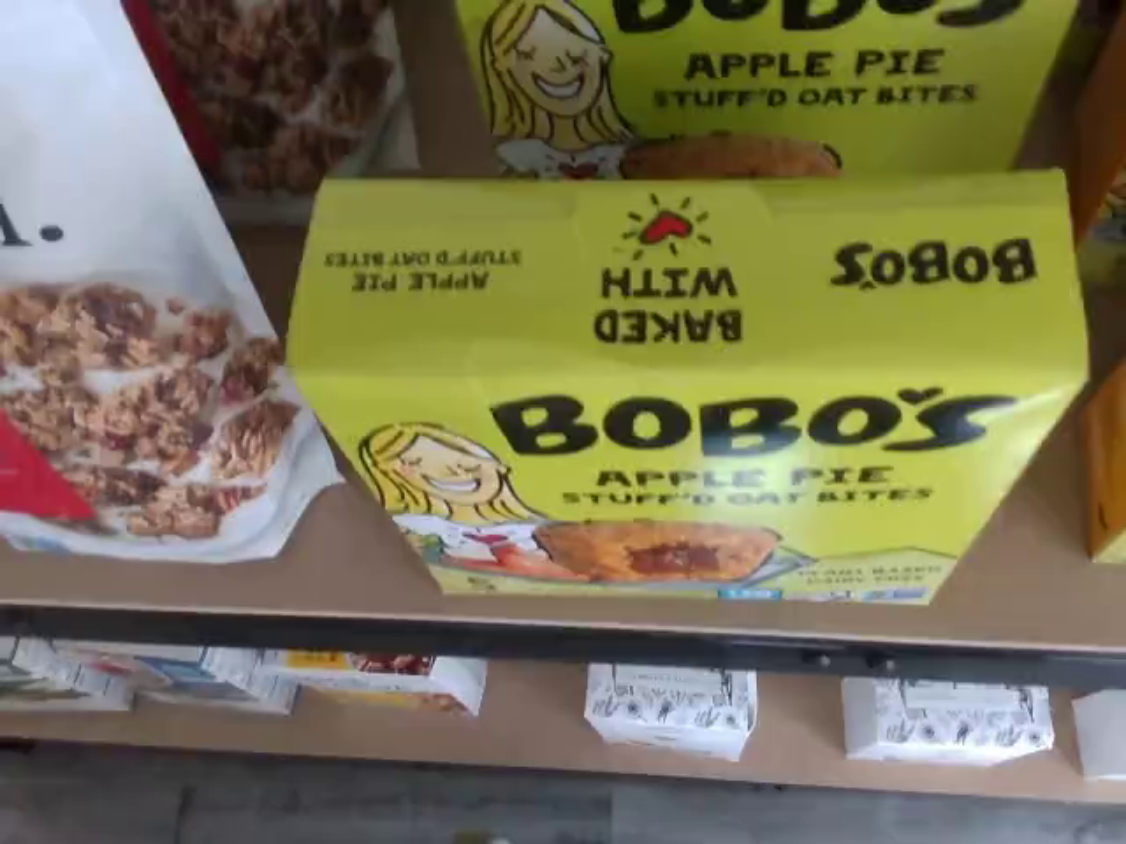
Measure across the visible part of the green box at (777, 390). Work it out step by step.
Real size ≈ 15.3 cm
Edges: (307, 397), (1083, 386)
Apparent size = √((1083 − 307)² + (397 − 386)²) = 776 px
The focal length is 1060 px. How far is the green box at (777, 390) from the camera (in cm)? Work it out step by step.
Depth = focal length × real size ÷ apparent size = 1060 × 15.3 ÷ 776 = 20.9 cm
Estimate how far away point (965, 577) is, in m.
0.334
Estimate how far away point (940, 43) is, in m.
0.271
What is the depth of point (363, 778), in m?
1.046
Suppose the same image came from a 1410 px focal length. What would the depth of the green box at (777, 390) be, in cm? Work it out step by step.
Depth = focal length × real size ÷ apparent size = 1410 × 15.3 ÷ 776 = 27.8 cm
